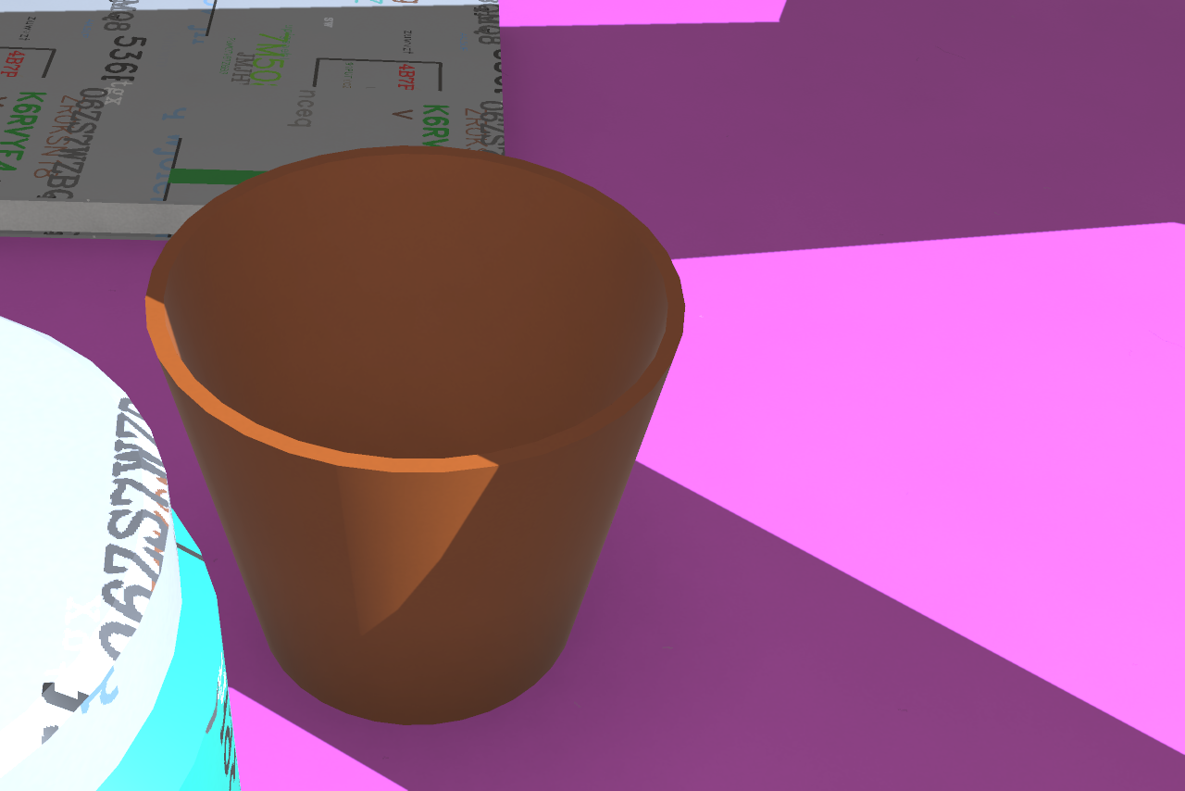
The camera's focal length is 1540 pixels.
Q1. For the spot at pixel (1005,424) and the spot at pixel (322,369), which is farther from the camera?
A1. spot at pixel (1005,424)

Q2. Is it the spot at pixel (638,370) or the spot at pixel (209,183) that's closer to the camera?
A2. spot at pixel (638,370)

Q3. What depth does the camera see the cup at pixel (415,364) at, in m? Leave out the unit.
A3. 0.321

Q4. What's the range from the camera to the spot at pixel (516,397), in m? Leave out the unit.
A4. 0.320

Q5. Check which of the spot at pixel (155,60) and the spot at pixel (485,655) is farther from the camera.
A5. spot at pixel (155,60)

